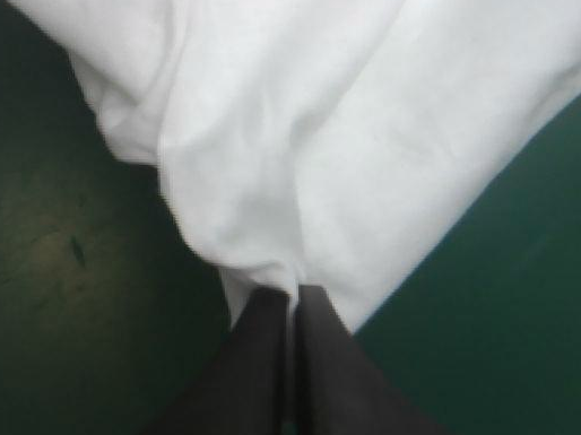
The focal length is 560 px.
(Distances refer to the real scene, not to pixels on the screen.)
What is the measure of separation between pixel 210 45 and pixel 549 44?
3.66 inches

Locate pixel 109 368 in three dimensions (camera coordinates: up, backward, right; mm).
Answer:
(-48, -181, -57)

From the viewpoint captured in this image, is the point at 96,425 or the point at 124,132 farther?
the point at 96,425

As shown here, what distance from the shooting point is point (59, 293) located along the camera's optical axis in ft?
0.575

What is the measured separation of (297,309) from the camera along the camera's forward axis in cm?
10.6

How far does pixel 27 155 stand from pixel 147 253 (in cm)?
4.5

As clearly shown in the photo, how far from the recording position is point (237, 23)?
0.127m

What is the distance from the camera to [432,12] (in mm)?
147

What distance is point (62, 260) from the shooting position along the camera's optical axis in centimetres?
17.3

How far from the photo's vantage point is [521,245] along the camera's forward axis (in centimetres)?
17.8

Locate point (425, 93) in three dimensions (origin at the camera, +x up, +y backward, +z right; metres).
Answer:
(0.034, -0.149, 0.036)

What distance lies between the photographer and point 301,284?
12.6 centimetres

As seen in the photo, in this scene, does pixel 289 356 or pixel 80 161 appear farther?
pixel 80 161

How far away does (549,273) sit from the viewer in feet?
0.593

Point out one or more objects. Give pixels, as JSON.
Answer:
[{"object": "T-shirt", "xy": [304, 104]}]

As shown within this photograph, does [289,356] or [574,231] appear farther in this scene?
[574,231]

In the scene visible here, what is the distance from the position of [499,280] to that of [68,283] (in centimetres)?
13.5

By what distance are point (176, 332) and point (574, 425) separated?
13.5cm
